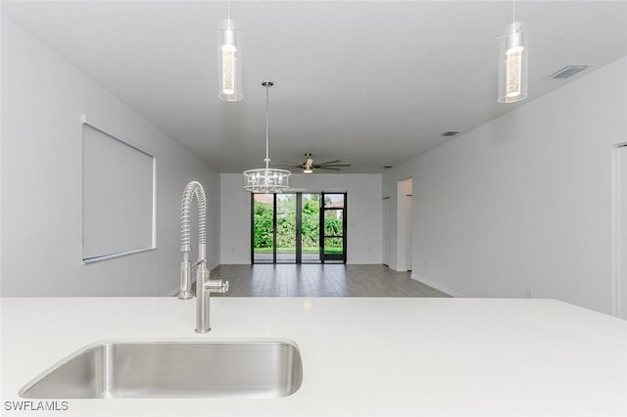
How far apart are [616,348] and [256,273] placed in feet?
25.7

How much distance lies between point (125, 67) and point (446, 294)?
5.73 m

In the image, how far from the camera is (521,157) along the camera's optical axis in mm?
4301

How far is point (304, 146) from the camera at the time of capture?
648cm

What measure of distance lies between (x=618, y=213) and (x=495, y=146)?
6.59ft

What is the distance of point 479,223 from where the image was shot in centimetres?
525

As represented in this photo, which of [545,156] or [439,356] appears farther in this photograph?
[545,156]

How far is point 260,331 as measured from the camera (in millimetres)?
1229

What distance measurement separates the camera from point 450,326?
130cm

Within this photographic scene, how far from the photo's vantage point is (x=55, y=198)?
112 inches

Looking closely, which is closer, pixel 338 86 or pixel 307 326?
pixel 307 326

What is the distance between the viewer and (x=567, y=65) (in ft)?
10.1

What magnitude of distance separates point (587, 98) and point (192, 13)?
138 inches

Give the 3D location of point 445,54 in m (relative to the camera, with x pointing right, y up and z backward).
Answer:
(1.08, 1.26, -2.90)

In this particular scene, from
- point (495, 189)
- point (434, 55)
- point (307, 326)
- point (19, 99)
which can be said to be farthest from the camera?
point (495, 189)

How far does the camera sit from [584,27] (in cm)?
248

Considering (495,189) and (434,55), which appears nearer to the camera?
(434,55)

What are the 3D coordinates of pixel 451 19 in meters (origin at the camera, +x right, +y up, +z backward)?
(0.92, 1.26, -2.37)

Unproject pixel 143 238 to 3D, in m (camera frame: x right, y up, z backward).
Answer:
(-2.26, -0.40, -4.72)

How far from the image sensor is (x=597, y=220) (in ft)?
10.6

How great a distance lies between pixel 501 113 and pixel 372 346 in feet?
14.5

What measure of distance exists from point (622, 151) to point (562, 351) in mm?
2915

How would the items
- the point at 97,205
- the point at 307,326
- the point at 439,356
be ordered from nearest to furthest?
the point at 439,356, the point at 307,326, the point at 97,205
